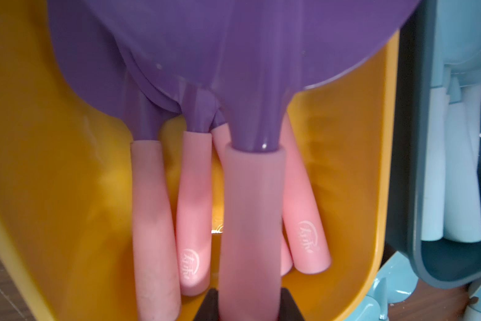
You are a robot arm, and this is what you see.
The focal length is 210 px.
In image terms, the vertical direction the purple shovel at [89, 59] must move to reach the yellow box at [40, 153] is down.
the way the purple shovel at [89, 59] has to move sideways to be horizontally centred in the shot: right.
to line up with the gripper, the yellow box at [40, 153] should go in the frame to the right.
